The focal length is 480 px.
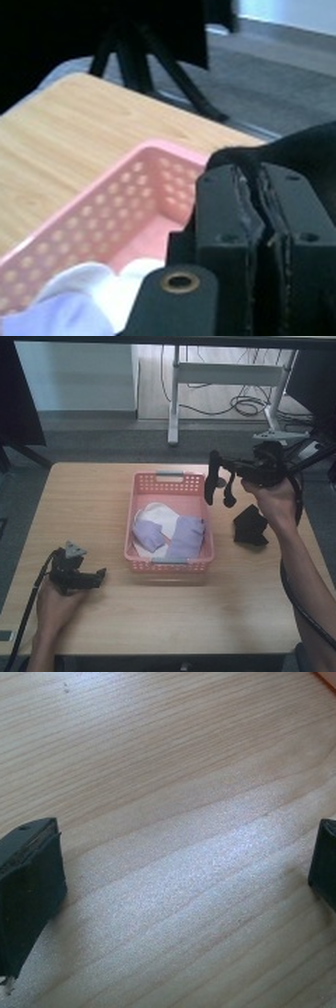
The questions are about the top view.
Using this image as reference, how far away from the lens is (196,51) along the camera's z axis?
1508mm

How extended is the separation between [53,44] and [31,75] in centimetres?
11.6

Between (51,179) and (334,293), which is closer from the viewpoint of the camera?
(334,293)

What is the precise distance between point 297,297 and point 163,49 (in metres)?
1.50

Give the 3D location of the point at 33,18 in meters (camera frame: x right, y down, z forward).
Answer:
(-0.380, -0.427, 1.406)

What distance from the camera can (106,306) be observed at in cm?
38.6

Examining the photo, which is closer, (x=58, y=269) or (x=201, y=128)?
(x=58, y=269)

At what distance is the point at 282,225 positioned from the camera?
0.272 ft

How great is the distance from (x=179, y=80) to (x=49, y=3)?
17.51 inches

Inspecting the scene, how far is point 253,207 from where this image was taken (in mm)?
98

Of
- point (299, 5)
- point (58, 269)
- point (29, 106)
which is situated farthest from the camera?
point (299, 5)

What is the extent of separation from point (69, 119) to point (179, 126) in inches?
5.60

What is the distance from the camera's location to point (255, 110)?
158.1 centimetres

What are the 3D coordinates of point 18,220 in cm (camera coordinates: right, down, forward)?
(-14.8, 5.3, 48.7)

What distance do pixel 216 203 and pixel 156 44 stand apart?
4.867 ft

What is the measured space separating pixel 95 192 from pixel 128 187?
36 mm

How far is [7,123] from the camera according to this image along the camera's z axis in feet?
2.02

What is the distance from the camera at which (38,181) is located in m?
0.53

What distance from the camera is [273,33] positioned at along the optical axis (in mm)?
1856

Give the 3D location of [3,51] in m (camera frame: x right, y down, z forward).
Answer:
(-0.457, -0.325, 1.379)

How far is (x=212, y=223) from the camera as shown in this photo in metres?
0.09

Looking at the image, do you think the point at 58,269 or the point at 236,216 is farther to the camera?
the point at 58,269

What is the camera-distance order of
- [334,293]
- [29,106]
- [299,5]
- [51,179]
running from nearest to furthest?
[334,293]
[51,179]
[29,106]
[299,5]
